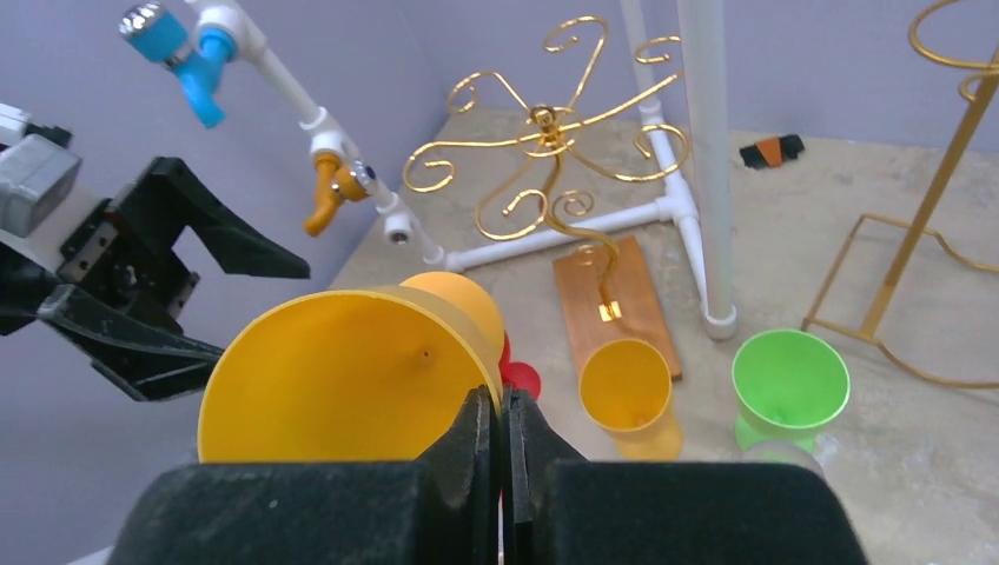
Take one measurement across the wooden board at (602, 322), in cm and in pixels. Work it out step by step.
True size ~ 11.9 cm
Endpoints: (568, 333), (660, 306)
Size in pixels = sqrt((660 - 568)**2 + (333 - 306)**2) = 96 px
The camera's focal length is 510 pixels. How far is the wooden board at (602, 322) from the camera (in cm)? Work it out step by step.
Depth = focal length * true size / size in pixels = 510 * 11.9 / 96 = 63.2 cm
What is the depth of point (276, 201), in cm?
79.9
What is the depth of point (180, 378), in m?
0.333
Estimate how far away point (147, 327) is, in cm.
30.8
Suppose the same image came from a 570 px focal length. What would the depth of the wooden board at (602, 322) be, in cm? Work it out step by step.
Depth = focal length * true size / size in pixels = 570 * 11.9 / 96 = 70.7 cm
